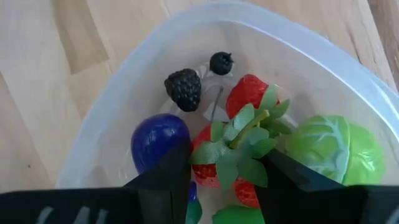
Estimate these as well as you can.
For the small dark berry at (220, 63), the width is 1.5 cm.
